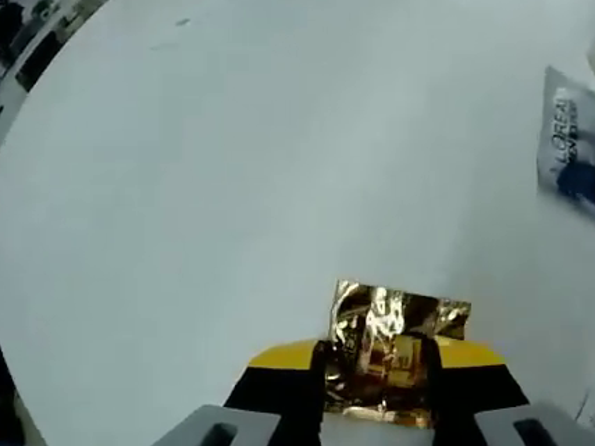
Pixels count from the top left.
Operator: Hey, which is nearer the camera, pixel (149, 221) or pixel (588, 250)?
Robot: Pixel (588, 250)
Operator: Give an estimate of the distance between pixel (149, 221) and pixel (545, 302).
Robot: 23.1 centimeters
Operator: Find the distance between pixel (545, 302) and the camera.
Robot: 10.3 centimeters
